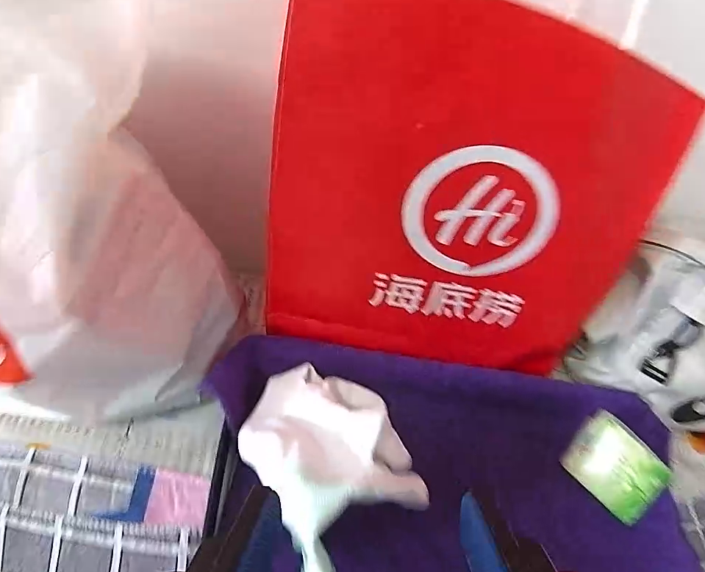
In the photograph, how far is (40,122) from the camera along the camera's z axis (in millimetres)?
127

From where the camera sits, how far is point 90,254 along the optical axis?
0.170 meters

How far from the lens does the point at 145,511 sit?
0.227 metres

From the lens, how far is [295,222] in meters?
0.249

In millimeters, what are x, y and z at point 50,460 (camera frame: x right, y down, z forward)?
(-201, 102, 232)

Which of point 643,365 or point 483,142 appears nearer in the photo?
point 483,142

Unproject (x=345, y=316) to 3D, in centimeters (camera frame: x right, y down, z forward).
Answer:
(-0.5, 2.0, 29.4)

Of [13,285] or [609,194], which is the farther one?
[609,194]

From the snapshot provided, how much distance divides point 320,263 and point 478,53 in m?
0.147

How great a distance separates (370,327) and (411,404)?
63mm

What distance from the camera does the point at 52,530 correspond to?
0.660 feet

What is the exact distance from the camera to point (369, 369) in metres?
0.302

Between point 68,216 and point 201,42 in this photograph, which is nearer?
point 68,216

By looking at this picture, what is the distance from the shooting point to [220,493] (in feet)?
0.751

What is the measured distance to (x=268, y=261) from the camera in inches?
10.61

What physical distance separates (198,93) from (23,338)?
0.661 feet

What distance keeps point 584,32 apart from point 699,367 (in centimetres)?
29.5

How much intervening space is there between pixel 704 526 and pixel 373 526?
0.314 meters

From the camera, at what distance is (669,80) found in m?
0.179

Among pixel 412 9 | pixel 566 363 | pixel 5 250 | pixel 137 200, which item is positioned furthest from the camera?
pixel 566 363

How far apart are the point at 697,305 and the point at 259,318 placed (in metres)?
0.341

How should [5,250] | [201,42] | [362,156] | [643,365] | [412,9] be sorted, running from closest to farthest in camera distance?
1. [5,250]
2. [412,9]
3. [362,156]
4. [201,42]
5. [643,365]

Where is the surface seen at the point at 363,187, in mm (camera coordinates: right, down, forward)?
(5, -51, 232)
